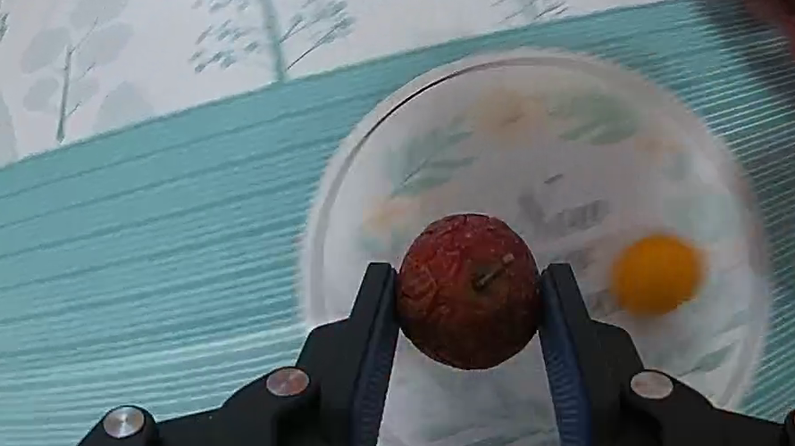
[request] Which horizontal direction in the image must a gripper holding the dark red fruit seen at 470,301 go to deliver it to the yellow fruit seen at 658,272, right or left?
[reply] right
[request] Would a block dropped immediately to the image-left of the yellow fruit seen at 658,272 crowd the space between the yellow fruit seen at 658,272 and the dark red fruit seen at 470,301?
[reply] yes
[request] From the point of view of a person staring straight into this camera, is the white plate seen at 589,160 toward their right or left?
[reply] left
